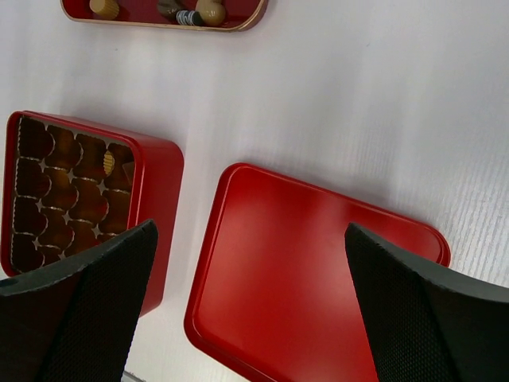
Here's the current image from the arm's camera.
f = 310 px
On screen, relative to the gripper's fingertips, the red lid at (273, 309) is lower.
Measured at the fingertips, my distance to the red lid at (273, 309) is 15.2 cm.
